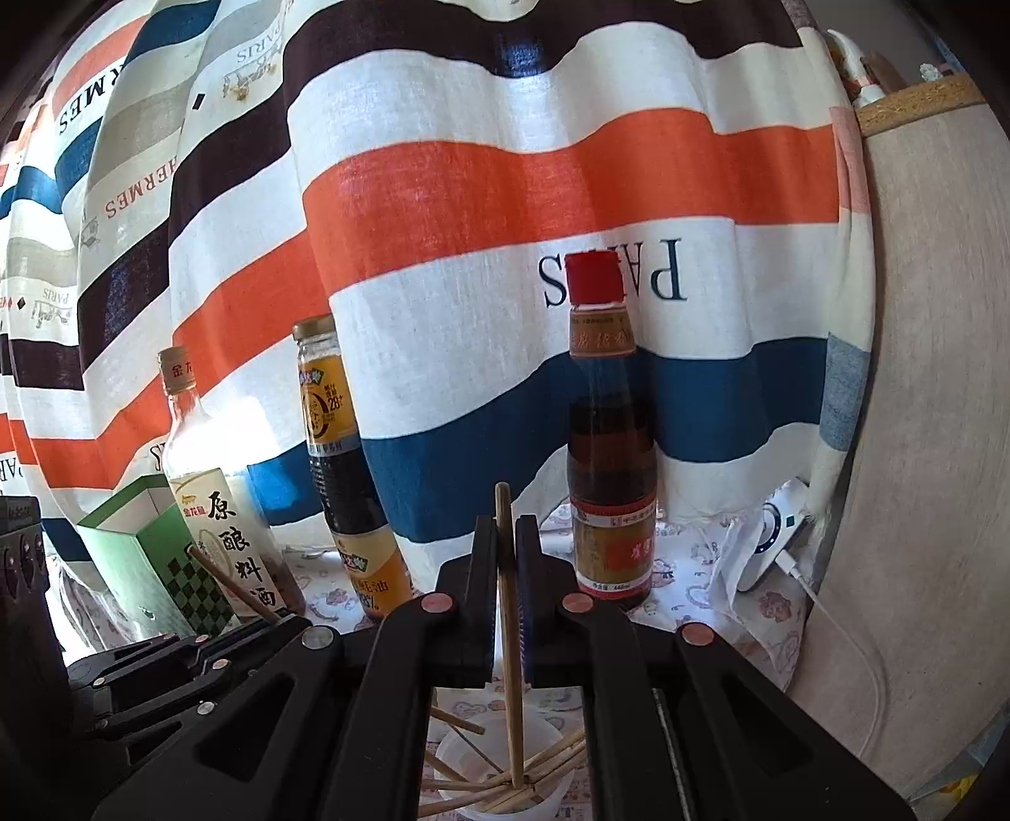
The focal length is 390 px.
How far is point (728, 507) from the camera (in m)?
0.224
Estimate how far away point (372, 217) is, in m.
0.153
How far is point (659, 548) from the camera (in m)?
0.324
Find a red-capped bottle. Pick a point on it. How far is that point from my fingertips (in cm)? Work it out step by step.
Where the fingertips would meet: at (508, 533), depth ≈ 12.9 cm
Red-capped bottle: at (611, 454), depth ≈ 24.1 cm
Ahead = object depth − fingertip depth = 24.1 − 12.9 = 11.2 cm
Right of the fingertips ≈ 6.7 cm
Down from the fingertips ≈ -1.9 cm
Total distance = √(ahead² + right² + down²) = √(11.2² + 6.7² + (-1.9)²) = 13.2 cm
